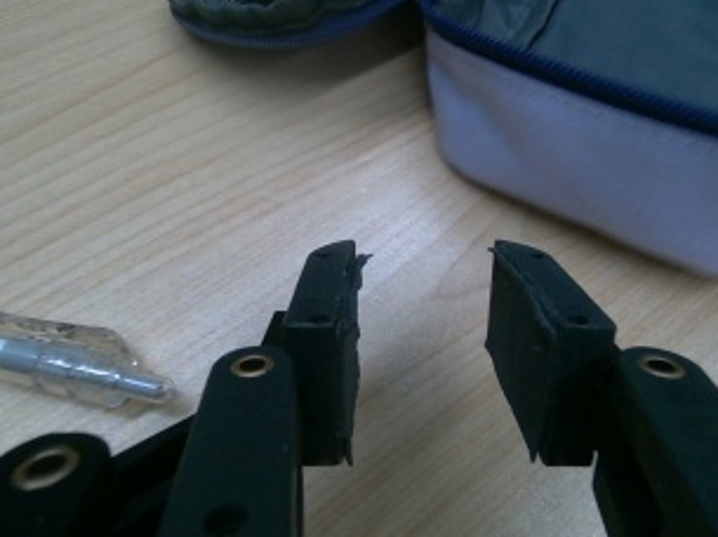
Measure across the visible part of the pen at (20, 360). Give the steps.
True span ≈ 1.5 cm
Endpoints: (14, 383), (31, 319)
Span in the image = √((31 - 14)² + (383 - 319)²) = 66 px
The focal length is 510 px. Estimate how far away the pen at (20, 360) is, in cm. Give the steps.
Distance = focal length × true span / span in the image = 510 × 1.5 / 66 = 11.6 cm
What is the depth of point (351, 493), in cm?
11.0
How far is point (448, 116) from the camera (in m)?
0.153
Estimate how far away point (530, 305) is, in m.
0.081
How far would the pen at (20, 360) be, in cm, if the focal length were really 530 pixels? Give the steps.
Distance = focal length × true span / span in the image = 530 × 1.5 / 66 = 12.0 cm
